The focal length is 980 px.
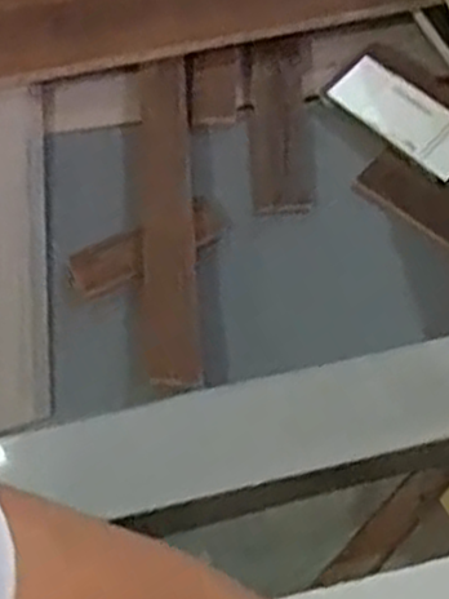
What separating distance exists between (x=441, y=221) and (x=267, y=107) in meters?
0.17

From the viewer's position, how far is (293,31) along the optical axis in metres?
0.79

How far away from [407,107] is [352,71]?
5.4 cm

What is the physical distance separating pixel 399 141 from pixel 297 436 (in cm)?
25.5

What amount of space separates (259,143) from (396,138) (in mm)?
108

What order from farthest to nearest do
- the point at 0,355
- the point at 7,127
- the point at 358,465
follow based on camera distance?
the point at 7,127 → the point at 0,355 → the point at 358,465

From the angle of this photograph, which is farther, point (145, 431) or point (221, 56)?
point (221, 56)

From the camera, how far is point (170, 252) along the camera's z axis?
72.6 centimetres

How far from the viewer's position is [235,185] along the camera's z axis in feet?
2.47

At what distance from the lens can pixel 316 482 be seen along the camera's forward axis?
0.63 m

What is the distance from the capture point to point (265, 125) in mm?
774

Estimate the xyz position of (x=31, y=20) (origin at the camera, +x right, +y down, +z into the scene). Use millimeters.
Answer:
(-162, -236, 825)

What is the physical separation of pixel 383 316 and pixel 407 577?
20.4 centimetres

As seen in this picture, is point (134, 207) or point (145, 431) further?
point (134, 207)

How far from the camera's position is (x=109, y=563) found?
33.0cm

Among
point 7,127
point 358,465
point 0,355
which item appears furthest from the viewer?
point 7,127

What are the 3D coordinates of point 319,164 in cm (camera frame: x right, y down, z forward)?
(7.4, -10.6, 75.8)

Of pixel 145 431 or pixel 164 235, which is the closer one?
pixel 145 431

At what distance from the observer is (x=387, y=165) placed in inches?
29.40

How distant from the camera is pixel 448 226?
28.62 inches

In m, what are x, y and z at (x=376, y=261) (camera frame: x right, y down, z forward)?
(0.114, -0.029, 0.727)

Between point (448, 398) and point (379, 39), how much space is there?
321mm

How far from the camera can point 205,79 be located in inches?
30.66
